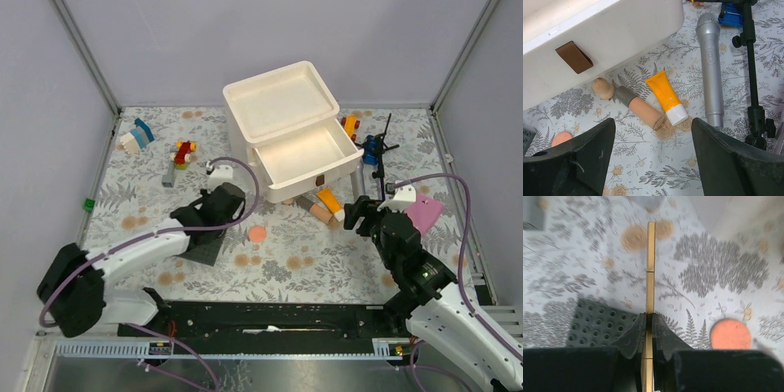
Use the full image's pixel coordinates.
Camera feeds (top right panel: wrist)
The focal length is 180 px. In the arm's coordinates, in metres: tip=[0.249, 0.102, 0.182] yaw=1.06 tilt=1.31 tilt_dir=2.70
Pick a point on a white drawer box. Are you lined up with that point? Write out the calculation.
White drawer box: at (602, 37)
Where the gripper would land if lowered straight down: (683, 151)
Gap right in the image ≈ -0.049 m
Gap up in the image ≈ 0.092 m
Image right, in the arm's axes = (cos(yaw), sin(yaw)) = (cos(1.06), sin(1.06)) = (0.489, 0.872)
Image up, in the arm's axes = (-sin(yaw), cos(yaw)) = (-0.872, 0.489)
Move = gap right × image right + gap up × image up = -0.049 × (0.489, 0.872) + 0.092 × (-0.872, 0.489) = (-0.104, 0.002) m
New position = tip + move = (0.249, 0.102) + (-0.104, 0.002) = (0.145, 0.104) m
Distance to move = √((-0.104)² + 0.002²) = 0.104 m
Lined up (within 0.02 m)? 0.104 ≥ 0.02, so no
